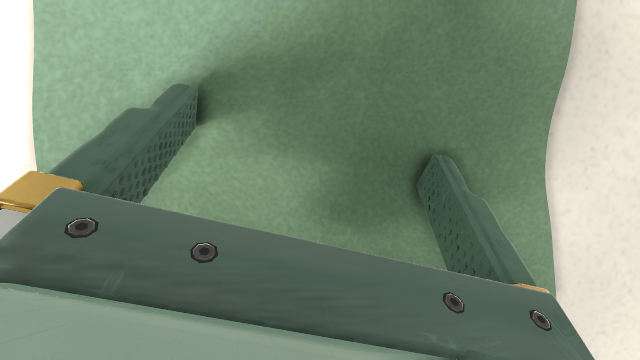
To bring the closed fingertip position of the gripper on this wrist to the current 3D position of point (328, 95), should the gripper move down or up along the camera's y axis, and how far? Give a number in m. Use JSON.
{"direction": "up", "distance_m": 0.022}

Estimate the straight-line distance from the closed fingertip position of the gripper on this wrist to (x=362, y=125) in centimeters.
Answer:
2.5

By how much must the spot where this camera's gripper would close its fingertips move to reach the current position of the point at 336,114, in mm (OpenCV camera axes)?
(9, -13, 5)

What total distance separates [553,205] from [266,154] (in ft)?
0.53

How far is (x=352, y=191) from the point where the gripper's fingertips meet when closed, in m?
0.03

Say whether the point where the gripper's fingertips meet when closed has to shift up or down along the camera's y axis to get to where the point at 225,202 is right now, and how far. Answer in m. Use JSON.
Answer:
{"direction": "down", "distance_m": 0.029}

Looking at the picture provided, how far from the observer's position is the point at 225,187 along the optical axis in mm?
153

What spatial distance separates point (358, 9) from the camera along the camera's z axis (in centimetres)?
15.1

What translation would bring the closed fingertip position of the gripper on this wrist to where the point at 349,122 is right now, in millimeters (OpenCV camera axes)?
(16, -10, 6)

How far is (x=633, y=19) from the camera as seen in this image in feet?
0.58

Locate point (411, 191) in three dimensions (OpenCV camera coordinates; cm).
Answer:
(4.7, 0.6, 16.6)

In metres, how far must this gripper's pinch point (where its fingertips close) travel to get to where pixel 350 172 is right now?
0.02

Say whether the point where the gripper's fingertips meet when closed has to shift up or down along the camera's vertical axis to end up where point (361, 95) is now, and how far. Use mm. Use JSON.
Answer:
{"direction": "up", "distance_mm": 23}

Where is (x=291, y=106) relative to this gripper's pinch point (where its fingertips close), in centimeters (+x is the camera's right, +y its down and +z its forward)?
(-1.2, -1.7, 0.2)

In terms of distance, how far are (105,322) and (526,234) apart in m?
0.19

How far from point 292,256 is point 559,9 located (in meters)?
0.19

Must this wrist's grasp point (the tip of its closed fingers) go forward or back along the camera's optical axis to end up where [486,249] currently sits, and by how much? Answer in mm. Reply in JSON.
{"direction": "back", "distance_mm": 46}

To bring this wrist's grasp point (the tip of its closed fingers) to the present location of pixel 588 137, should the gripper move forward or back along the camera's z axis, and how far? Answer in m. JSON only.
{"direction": "forward", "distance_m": 0.028}

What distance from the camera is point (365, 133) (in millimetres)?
159

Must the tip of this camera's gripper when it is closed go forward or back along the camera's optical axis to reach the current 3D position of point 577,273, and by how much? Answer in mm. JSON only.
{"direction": "forward", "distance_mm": 36}
